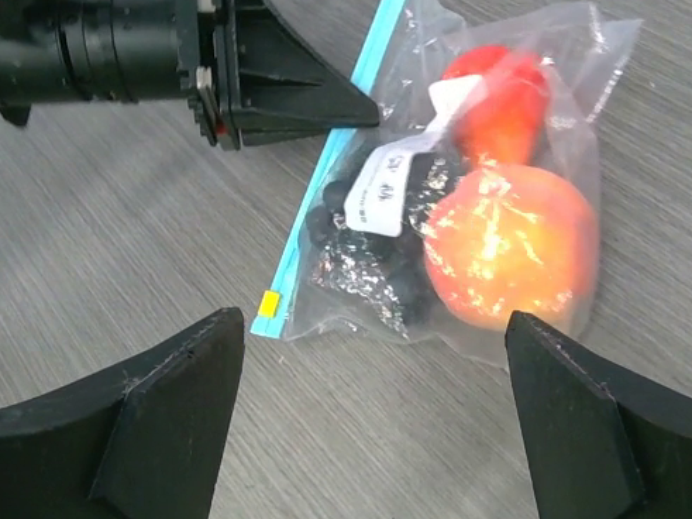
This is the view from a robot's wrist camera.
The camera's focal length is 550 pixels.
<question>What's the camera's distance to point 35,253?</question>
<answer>42.7 centimetres</answer>
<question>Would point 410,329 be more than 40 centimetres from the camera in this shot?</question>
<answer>No</answer>
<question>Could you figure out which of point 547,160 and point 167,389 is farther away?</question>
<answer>Point 547,160</answer>
